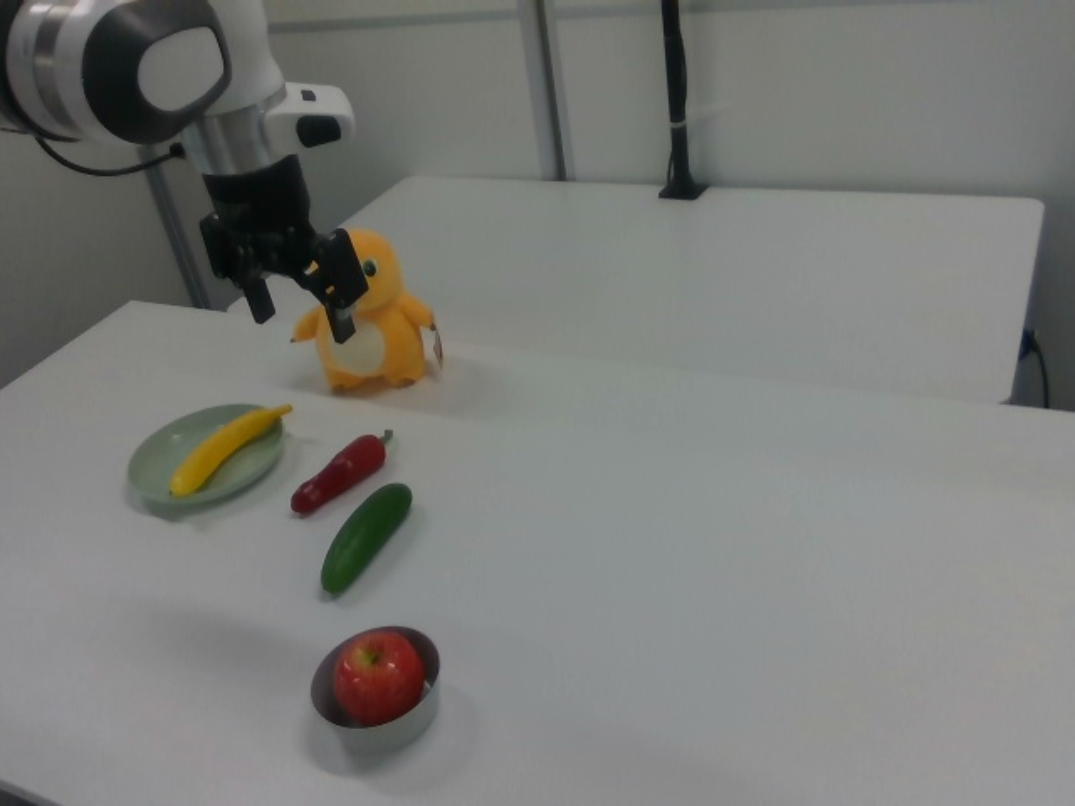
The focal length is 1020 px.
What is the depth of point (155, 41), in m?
0.64
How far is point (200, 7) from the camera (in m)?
0.68
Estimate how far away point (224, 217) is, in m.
0.81
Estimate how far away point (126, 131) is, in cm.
65.9
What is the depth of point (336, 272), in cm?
81.8
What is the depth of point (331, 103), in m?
0.78
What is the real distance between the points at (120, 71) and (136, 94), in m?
0.02
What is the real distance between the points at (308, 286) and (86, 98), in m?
0.24
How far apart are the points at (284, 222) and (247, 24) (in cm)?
15.2
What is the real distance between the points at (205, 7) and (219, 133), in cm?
9.2
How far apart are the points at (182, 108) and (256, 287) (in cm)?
25.1
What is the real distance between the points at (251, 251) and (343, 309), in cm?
8.9
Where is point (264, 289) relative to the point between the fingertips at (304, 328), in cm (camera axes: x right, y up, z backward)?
-3.8, 3.5, -0.7
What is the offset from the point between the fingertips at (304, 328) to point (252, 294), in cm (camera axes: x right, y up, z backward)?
-4.5, 2.9, 0.4
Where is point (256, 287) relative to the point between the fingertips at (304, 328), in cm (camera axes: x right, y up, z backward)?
-4.3, 3.6, 0.2
